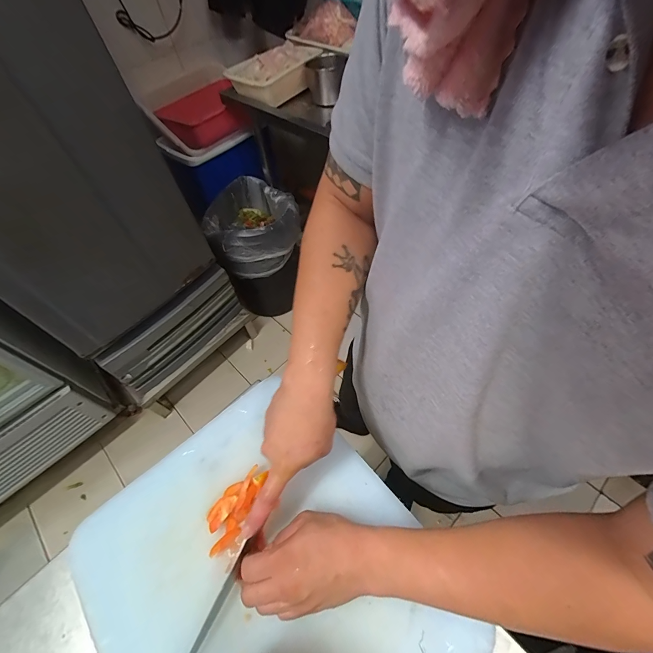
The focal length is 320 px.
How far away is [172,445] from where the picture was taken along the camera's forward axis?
136.9 centimetres

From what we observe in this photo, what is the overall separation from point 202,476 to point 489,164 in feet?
1.515

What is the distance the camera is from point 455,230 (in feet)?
0.688

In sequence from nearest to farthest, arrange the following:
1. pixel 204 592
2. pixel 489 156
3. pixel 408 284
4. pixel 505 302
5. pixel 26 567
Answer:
pixel 489 156 → pixel 505 302 → pixel 408 284 → pixel 204 592 → pixel 26 567

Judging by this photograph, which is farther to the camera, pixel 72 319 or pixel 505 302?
pixel 72 319

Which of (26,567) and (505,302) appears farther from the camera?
(26,567)

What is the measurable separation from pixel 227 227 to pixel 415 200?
52.25 inches

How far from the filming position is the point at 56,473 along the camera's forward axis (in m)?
1.280

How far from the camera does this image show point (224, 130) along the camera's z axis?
1.272 m

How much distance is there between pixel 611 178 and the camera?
0.463 feet

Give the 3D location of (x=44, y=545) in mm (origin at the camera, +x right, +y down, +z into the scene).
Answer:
(-957, 745, 1098)

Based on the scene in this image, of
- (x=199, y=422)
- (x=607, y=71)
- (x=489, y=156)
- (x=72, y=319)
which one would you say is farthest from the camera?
(x=199, y=422)

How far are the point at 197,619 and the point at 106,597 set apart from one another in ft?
0.348

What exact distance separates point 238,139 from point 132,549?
1437 mm

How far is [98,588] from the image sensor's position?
0.361 meters

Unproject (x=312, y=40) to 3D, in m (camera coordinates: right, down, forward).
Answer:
(-0.048, -0.989, 1.117)

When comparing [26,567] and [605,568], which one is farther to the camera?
[26,567]

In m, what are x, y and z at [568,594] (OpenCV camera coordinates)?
(0.169, 0.187, 0.225)

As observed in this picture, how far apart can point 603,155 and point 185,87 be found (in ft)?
5.373

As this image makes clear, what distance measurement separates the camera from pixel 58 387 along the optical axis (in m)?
1.023

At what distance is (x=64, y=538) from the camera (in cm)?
113.2

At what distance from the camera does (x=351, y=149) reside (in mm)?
297

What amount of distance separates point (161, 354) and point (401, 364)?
1.116m
